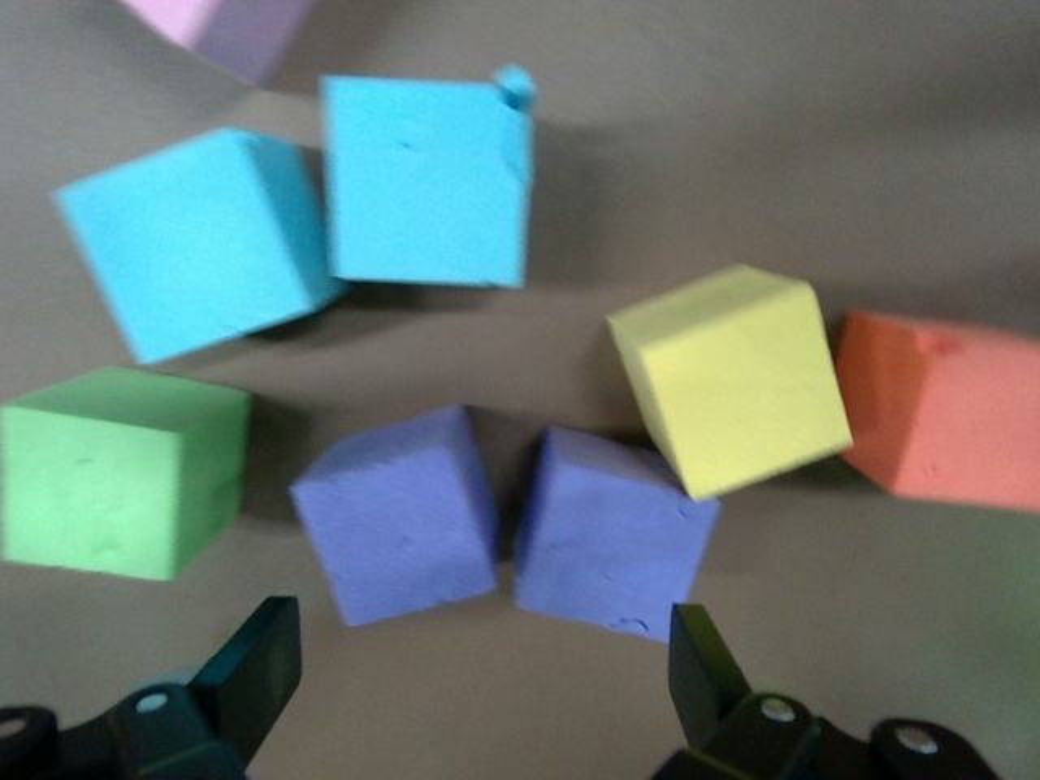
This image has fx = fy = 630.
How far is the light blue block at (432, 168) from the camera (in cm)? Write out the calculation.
Real span ~ 5.9 cm
Opposite edges: (428, 81), (439, 284)
Span in the image = sqrt((439 - 428)**2 + (284 - 81)**2) = 203 px
Depth = focal length * real span / span in the image = 630 * 5.9 / 203 = 18.3 cm
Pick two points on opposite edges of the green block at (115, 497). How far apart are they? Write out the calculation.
Real span ~ 8.1 cm
Opposite edges: (107, 570), (130, 370)
Span in the image = sqrt((130 - 107)**2 + (570 - 370)**2) = 201 px
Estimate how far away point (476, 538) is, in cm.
22.6
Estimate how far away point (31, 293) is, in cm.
25.8
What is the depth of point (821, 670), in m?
0.321
